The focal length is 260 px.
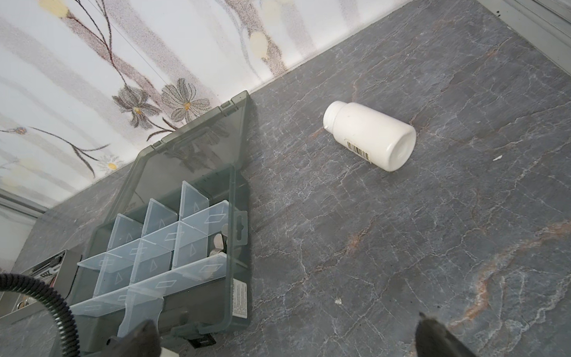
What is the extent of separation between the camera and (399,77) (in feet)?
1.184

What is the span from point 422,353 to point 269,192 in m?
0.286

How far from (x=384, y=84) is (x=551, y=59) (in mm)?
166

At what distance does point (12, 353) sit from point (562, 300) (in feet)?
2.598

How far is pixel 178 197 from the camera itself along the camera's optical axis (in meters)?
0.405

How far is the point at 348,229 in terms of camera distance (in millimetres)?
286

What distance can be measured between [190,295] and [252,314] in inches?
4.08

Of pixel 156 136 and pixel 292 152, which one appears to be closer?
pixel 292 152

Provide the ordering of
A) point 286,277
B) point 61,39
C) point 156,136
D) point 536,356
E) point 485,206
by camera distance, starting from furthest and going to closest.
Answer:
point 156,136 > point 61,39 > point 286,277 > point 485,206 > point 536,356

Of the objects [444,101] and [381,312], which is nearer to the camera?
[381,312]

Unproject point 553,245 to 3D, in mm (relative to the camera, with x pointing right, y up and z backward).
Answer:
(208, -49, -202)

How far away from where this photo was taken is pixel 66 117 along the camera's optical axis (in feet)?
1.886

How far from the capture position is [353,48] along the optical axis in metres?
0.443

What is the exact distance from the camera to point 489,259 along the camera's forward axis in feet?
0.708

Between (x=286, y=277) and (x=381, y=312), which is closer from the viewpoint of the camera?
(x=381, y=312)

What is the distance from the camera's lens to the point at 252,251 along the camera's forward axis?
1.083ft

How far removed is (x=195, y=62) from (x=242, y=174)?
258 mm

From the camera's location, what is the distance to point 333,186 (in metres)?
0.323

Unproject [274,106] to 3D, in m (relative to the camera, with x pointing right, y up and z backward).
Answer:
(-0.020, 0.118, -0.466)

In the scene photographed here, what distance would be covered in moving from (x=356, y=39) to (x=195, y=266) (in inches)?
16.24

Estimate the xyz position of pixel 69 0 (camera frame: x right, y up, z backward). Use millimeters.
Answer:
(-356, 271, -434)

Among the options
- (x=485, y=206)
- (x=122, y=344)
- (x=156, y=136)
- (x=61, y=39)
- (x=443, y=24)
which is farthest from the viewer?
(x=156, y=136)

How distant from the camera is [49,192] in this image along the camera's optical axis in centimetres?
72.7
